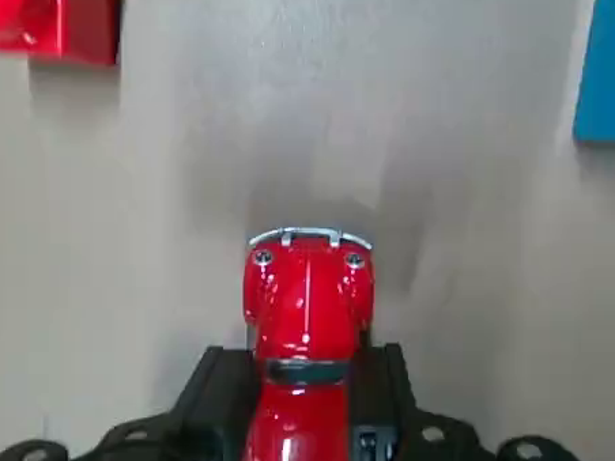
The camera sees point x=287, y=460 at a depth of fourteen centimetres.
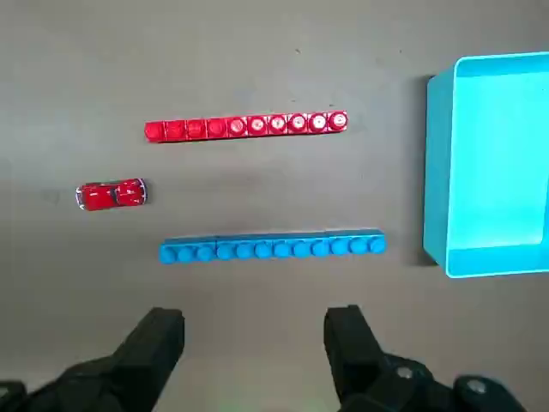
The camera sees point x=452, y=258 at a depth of fifty-six centimetres.
